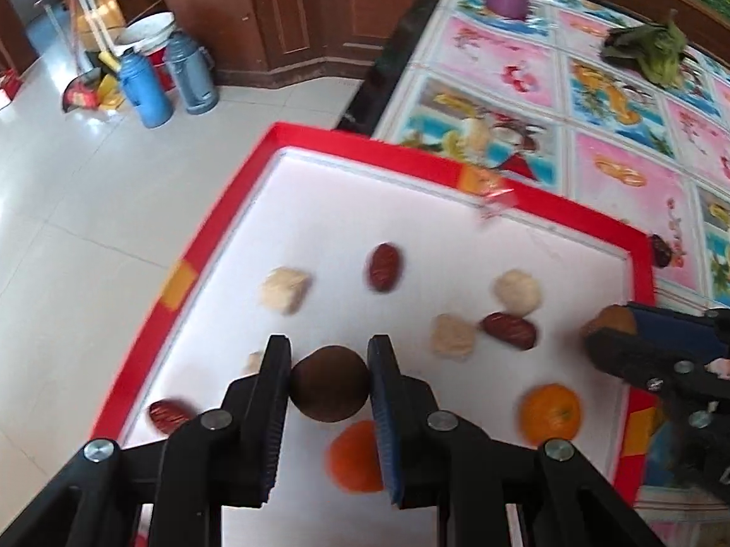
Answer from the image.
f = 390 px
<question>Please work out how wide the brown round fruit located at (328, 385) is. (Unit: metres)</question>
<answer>0.024 m</answer>
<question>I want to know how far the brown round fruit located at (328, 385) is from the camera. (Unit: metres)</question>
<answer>0.105 m</answer>
